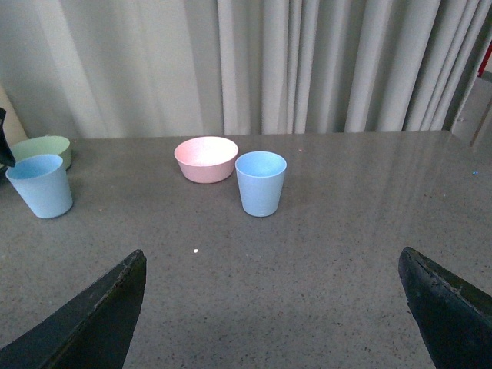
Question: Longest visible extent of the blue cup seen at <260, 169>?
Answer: 0.103 metres

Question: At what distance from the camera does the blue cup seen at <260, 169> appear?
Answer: 0.500 metres

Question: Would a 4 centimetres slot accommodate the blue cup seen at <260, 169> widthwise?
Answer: no

